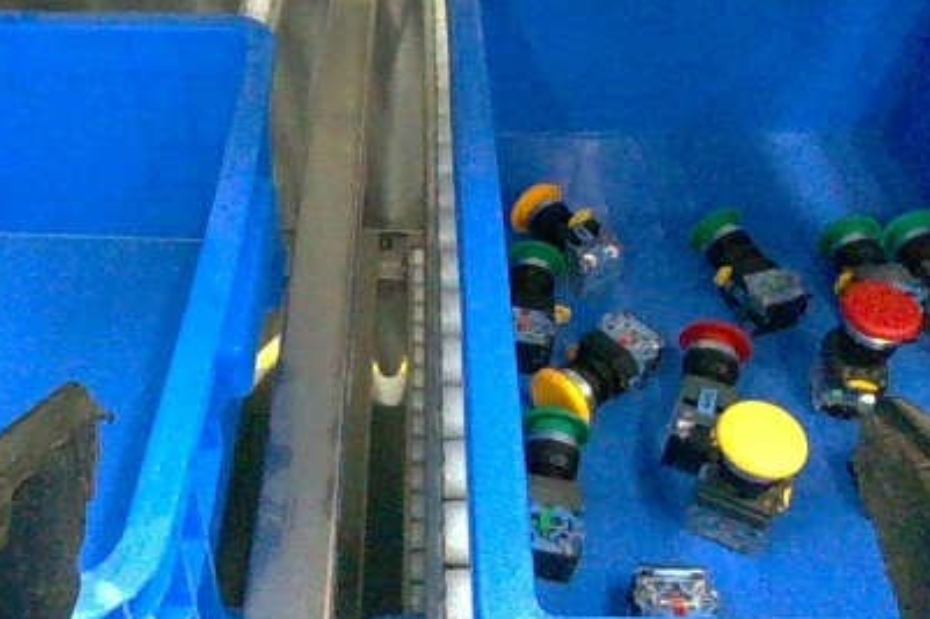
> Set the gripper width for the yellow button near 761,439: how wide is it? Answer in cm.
Probably around 4.1 cm.
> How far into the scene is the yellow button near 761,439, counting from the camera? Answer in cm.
About 42.0 cm.
